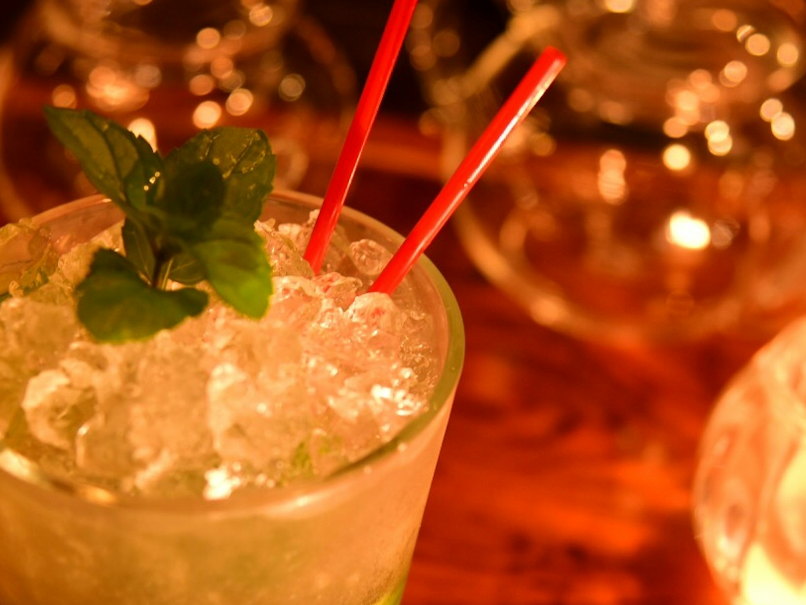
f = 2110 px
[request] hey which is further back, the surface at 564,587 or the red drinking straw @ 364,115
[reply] the surface at 564,587
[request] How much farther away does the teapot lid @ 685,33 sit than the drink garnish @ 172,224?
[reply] 21.6 centimeters
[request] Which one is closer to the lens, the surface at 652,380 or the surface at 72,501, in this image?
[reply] the surface at 72,501
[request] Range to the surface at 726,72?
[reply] 57.6 centimeters
